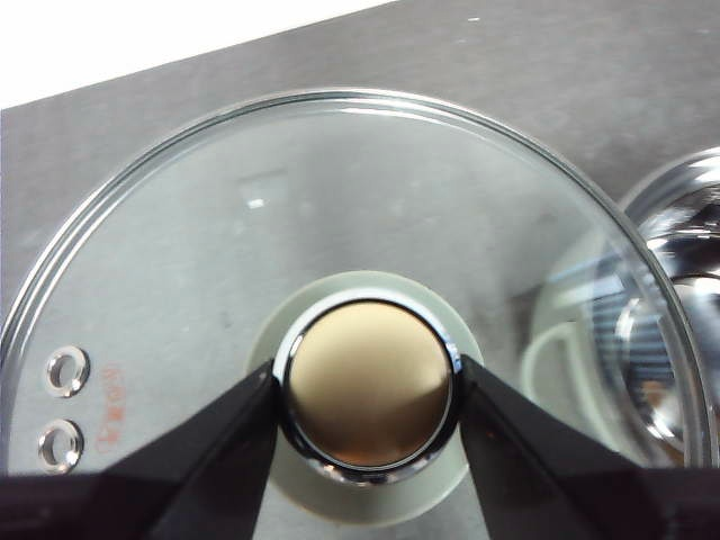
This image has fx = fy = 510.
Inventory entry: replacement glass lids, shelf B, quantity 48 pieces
For this image, determine the depth of the lid at pixel 338,203. Answer in a sentence. -> The distance from the camera to the lid at pixel 338,203 is 47.8cm.
the spot at pixel 90,306 vs the spot at pixel 42,286, which is further away
Answer in a sentence. -> Ranking the spot at pixel 90,306 and the spot at pixel 42,286 by depth, the farther comes out as the spot at pixel 90,306.
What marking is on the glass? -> There is faint red lettering on the left side of the glass, near the two metal-rimmed holes.
What's the z-distance of the point at pixel 675,315 from the camera? Answer in a sentence. -> From the lens, the point at pixel 675,315 is about 16.7cm away.
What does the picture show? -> A close view from above of a glass lid, with dark gripper fingers at its central knob and shiny metalware to the right.
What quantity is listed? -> 48 pieces
How far is the knob at pixel 369,385 from me, looking through this camera? Answer in a sentence. -> The range from the camera to the knob at pixel 369,385 is 11.2cm.
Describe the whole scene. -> A clear glass lid with a metal rim and a round tan-topped knob fills most of the view, above a grey surface. Dark gripper fingers reach in from the bottom on either side of the knob. Shiny metal cookware and a pale curved handle-like shape are on the right.
